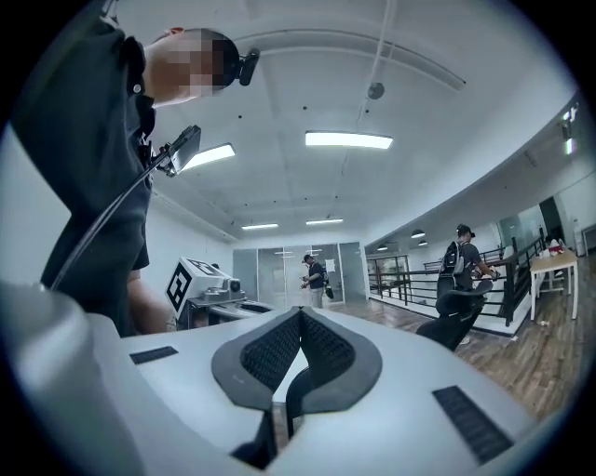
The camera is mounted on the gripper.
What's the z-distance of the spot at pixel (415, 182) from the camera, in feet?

8.1 ft.

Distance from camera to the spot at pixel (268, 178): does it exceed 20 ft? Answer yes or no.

No.

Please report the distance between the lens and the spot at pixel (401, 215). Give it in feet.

10.2 ft.

